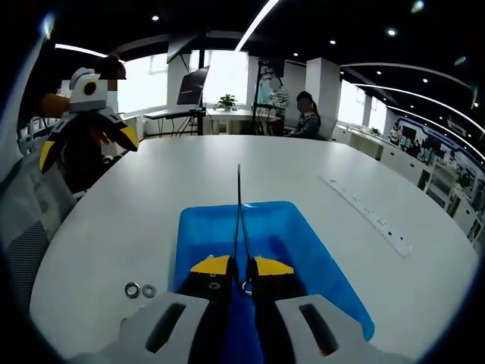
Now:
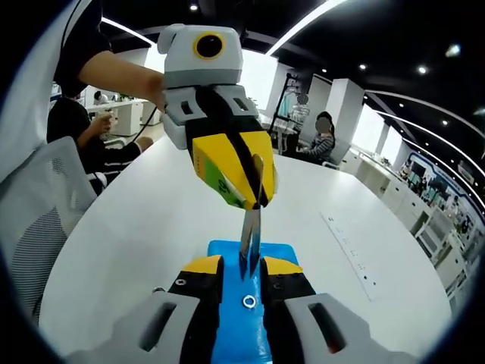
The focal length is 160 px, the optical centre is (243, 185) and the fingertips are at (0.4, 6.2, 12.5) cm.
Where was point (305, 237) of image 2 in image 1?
[308, 201]
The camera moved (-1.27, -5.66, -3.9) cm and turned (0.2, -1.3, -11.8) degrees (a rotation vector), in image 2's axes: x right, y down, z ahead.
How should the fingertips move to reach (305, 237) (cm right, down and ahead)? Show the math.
Match in image 1: (308, 201)
Lens distortion: too large to triangulate
Depth by eye ≈ 31.6 cm
Right of the camera ≈ 13.4 cm
Down from the camera ≈ 11.4 cm
Offset = (right, down, depth) − fingertips = (13.4, 11.4, 31.6) − (0.4, 6.2, 12.5) = (13.0, 5.2, 19.1) cm
Would closing now pinch that exact spot? no
